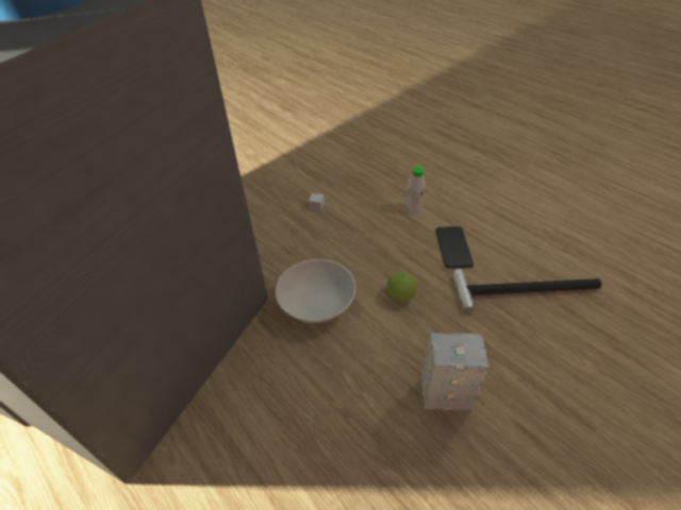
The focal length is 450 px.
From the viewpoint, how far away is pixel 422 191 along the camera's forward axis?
1183mm

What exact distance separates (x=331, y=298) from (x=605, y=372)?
0.579 metres

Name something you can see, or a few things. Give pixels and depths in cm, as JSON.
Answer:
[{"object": "bottle", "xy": [415, 191], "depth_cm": 117.5}, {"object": "hammer", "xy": [515, 288], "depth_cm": 101.0}, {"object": "phone", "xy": [453, 248], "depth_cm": 112.4}, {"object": "box", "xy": [453, 371], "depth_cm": 73.8}]

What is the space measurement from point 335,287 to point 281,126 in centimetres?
77.6

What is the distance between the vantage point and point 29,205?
46.4 cm

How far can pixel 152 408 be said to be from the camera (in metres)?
0.761

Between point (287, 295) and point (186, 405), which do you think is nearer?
point (186, 405)

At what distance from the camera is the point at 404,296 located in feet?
3.228

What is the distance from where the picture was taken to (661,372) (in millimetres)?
881

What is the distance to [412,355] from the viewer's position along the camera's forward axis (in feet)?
3.025

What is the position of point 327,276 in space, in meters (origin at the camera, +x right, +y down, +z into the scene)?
(-0.031, 0.051, 1.055)

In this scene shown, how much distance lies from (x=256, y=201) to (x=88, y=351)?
0.755 meters

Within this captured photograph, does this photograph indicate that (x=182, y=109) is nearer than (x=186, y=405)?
Yes

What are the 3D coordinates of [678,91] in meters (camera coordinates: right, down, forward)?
(1.268, -0.613, 1.681)

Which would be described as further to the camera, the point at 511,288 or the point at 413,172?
the point at 413,172

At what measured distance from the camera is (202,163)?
0.687 m

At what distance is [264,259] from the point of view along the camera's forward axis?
1.124 metres

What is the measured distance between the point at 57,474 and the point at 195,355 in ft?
0.979
